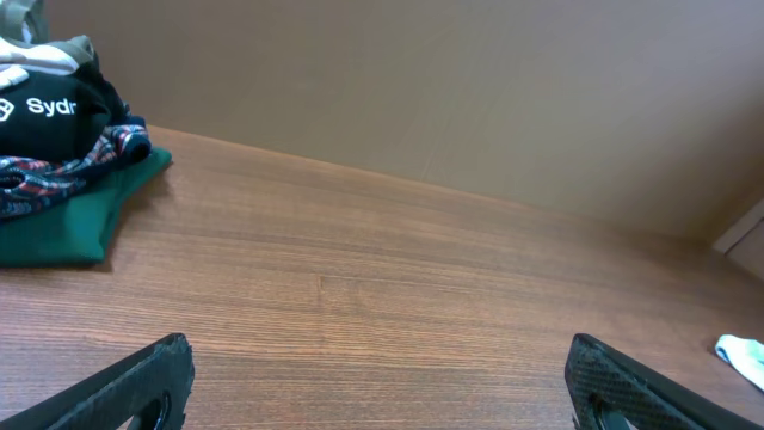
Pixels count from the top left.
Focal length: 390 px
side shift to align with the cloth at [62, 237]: 241 millimeters to the left
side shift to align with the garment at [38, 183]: 250 millimeters to the left
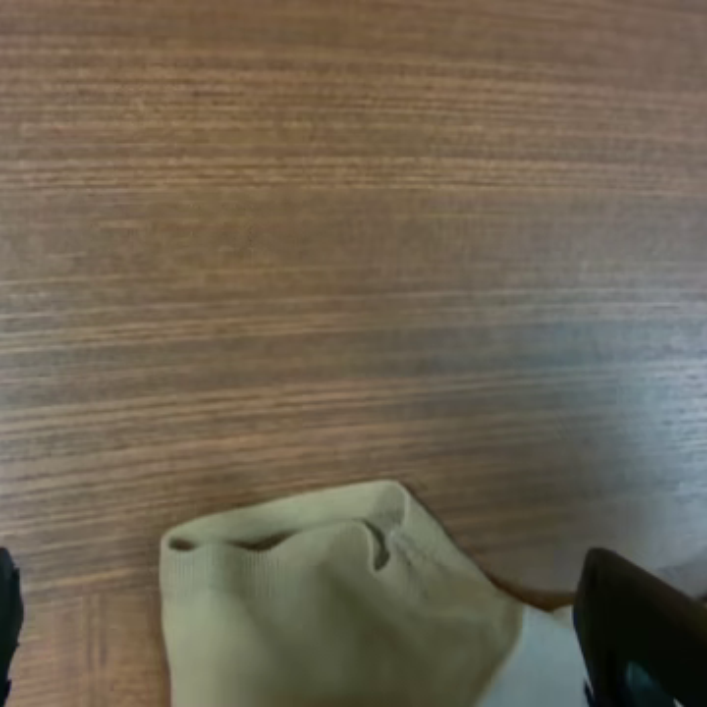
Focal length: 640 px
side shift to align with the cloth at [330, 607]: 8 millimeters to the right
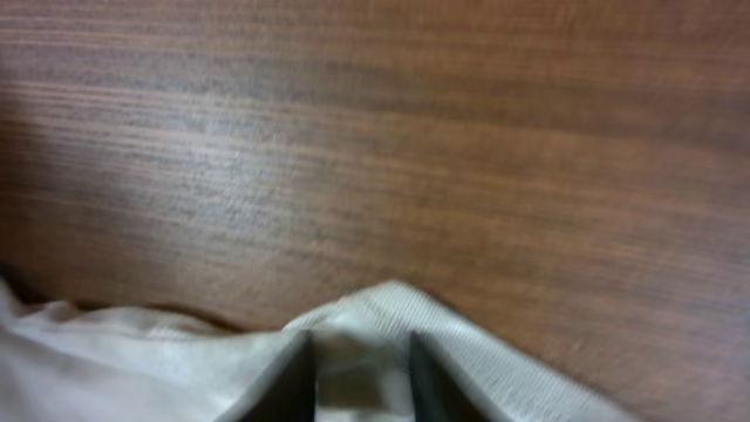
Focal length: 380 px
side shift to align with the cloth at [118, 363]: 82 millimeters to the left
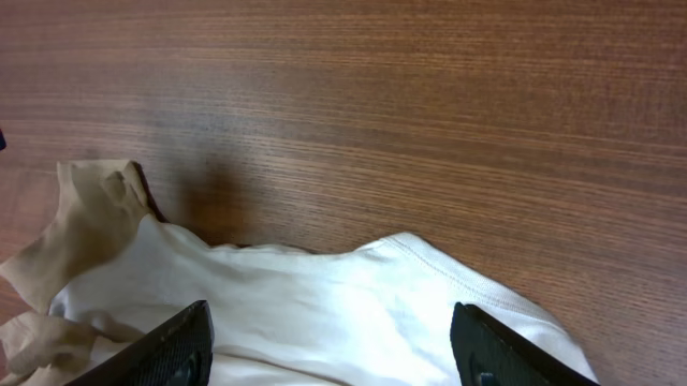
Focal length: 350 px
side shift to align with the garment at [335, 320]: 3 millimeters to the left
